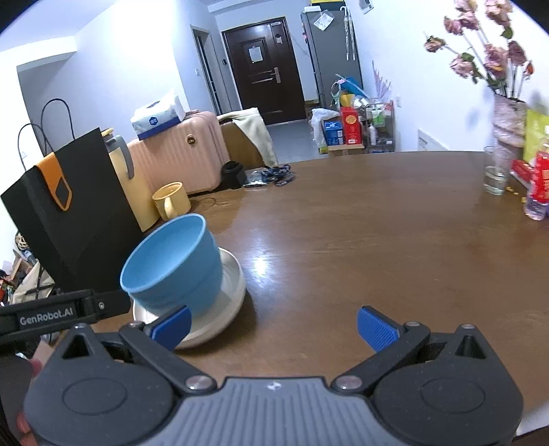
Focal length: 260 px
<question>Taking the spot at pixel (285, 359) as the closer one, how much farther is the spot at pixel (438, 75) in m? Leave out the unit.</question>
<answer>0.612</answer>
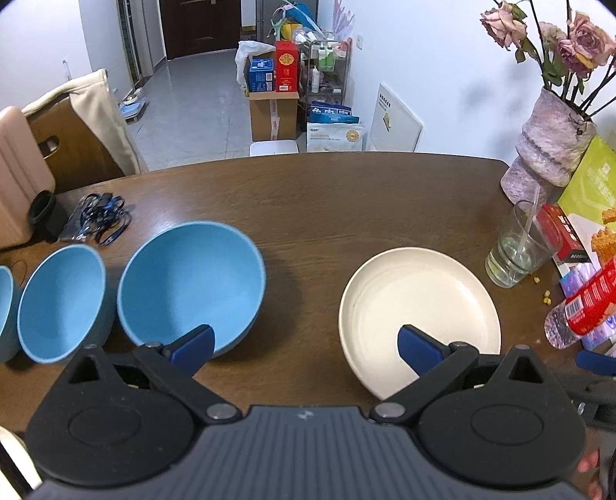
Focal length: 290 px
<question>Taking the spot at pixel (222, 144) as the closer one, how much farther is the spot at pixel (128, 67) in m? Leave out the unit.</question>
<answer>0.412</answer>
